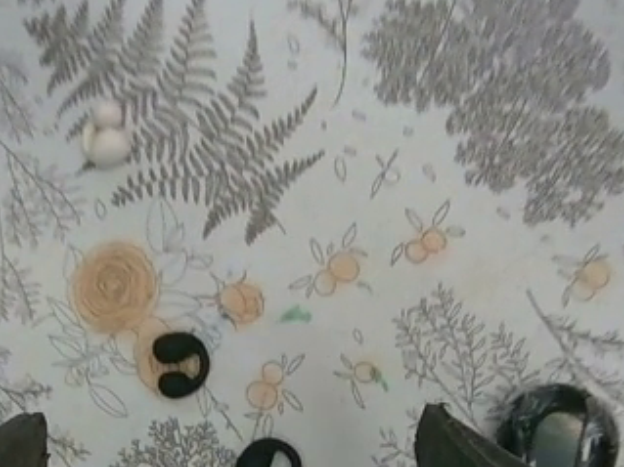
point column 407, row 184 z-depth	318 mm.
distance camera to point column 171, row 454	304 mm.
point column 237, row 397 camera range	306 mm.
